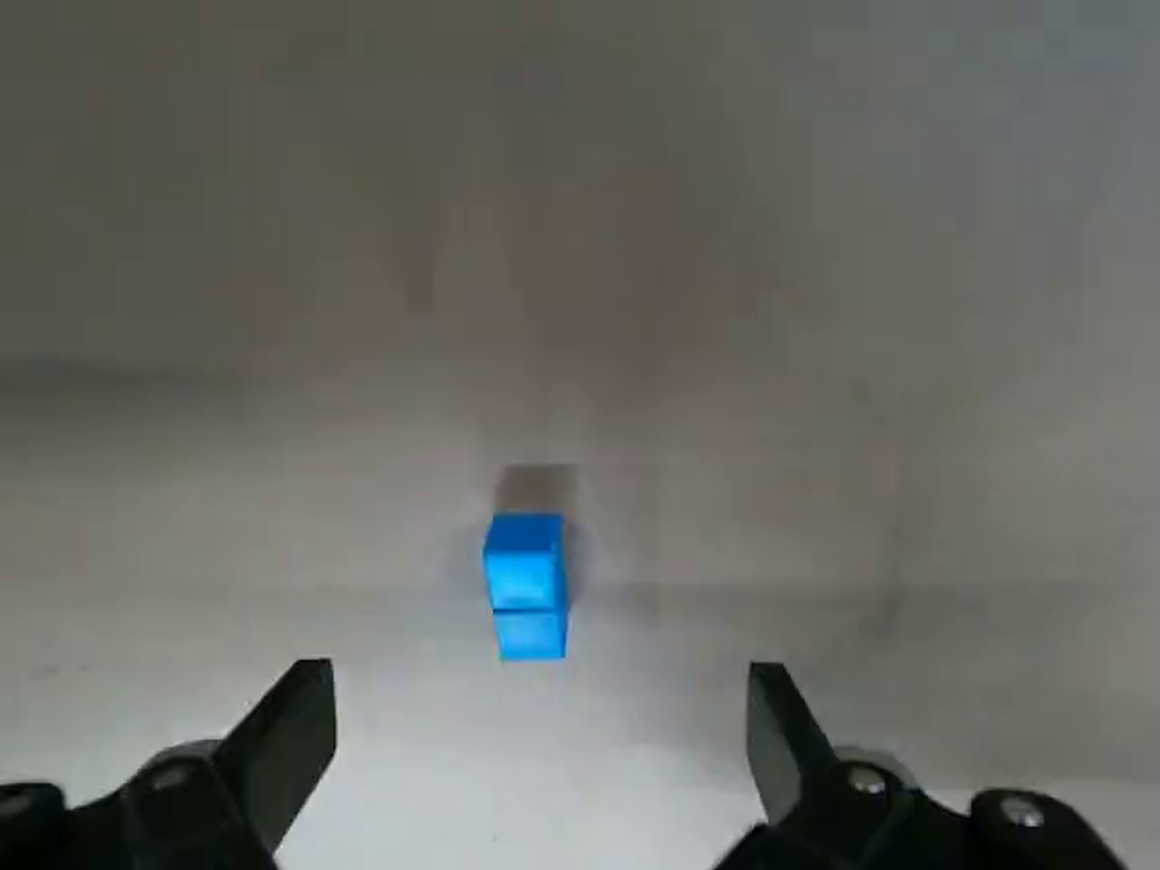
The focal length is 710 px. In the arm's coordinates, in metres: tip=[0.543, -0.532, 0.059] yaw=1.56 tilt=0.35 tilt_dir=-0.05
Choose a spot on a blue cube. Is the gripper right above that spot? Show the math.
Blue cube: pixel (528, 584)
Spot straight below the gripper: (555, 576)
Gap right in the picture ≈ -0.007 m
Gap up in the picture ≈ -0.002 m
Picture right, in the arm's axes = (cos(yaw), sin(yaw)) = (cos(1.56), sin(1.56)) = (0.011, 1.000)
Picture up, in the arm's axes = (-sin(yaw), cos(yaw)) = (-1.000, 0.011)
Move = gap right × picture right + gap up × picture up = -0.007 × (0.011, 1.000) + (-0.002) × (-1.000, 0.011) = (0.002, -0.007) m
Target = tip + move = (0.543, -0.532) + (0.002, -0.007) = (0.545, -0.539) m
Distance to move = √(0.002² + (-0.007)²) = 0.007 m
Lined up (within 0.02 m)? 0.007 < 0.02, so yes
